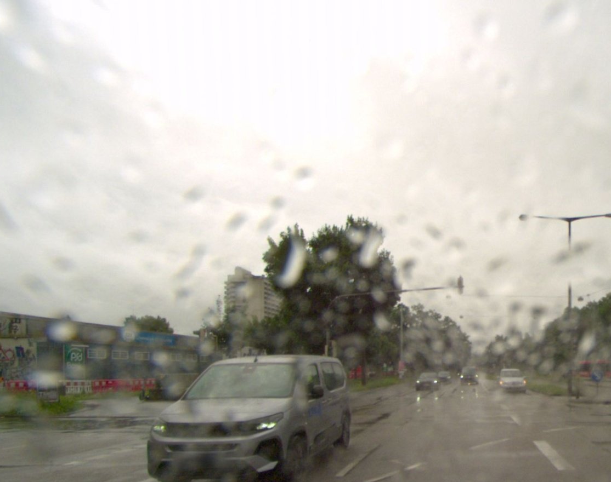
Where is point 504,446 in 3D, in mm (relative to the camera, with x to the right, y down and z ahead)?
(3943, 4057, 9093)

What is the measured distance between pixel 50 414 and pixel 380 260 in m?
20.3

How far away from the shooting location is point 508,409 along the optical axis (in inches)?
694

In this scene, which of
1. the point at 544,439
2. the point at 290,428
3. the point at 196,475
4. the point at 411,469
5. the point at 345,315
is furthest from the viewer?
the point at 345,315

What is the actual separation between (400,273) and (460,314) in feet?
108

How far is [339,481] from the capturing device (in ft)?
23.1

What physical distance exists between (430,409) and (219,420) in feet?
48.2

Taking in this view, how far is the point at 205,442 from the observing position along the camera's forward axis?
6.26 m

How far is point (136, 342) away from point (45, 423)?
36.4m

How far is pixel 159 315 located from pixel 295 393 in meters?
80.8

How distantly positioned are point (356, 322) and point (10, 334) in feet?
90.3

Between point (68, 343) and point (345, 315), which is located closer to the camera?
point (345, 315)

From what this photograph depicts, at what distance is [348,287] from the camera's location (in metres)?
34.9

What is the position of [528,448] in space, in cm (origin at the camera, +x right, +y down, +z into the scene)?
(428, 394, 865)

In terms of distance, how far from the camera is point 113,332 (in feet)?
191

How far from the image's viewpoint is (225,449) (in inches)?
245

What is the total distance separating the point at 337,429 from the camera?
8.71 m

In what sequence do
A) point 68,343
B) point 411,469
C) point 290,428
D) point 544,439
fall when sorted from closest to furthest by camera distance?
point 290,428 < point 411,469 < point 544,439 < point 68,343

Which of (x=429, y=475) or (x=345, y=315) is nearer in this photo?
(x=429, y=475)

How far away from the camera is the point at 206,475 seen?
6034mm

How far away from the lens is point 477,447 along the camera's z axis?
933 centimetres

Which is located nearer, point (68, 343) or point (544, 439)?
point (544, 439)

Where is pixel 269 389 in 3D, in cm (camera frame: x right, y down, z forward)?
(-64, 258, 917)
